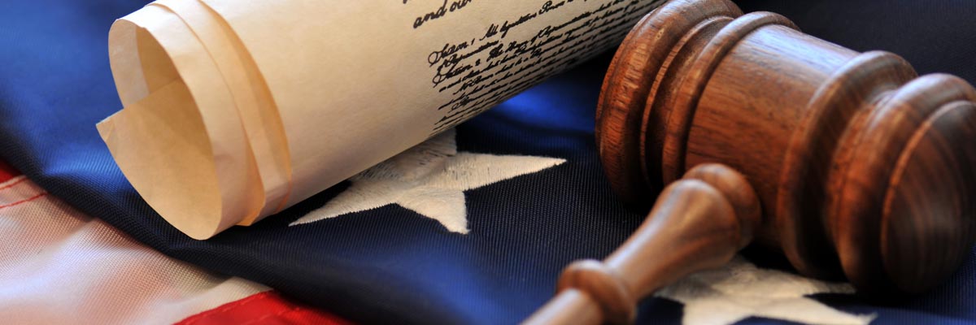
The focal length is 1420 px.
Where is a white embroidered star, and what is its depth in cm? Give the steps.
Pixel: (429, 183)
Endpoints: (292, 223), (563, 159)
Apparent size = sqrt((563 - 292)**2 + (223 - 159)**2) = 278 px
Physical size ~ 5.2 cm
Depth = focal length * physical size / apparent size = 1420 * 5.2 / 278 = 26.6 cm
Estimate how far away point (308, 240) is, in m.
0.25
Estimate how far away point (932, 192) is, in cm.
21.4
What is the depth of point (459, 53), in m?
0.25
